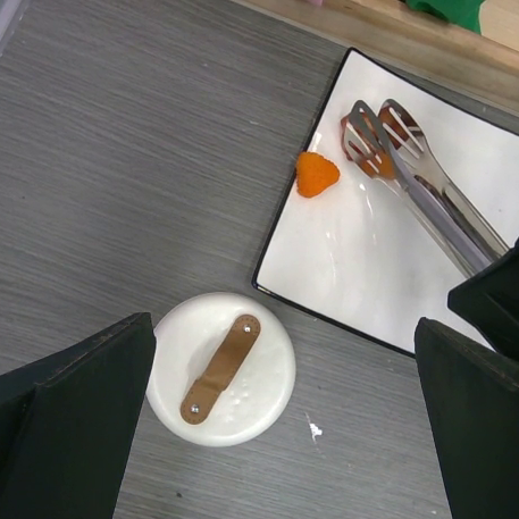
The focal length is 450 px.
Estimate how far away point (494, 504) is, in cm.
9.2
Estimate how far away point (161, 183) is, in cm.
33.9
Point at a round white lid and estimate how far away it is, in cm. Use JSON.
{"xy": [190, 334], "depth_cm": 30.4}
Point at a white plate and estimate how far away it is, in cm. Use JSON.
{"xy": [349, 256], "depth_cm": 34.3}
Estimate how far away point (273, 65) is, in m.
0.369
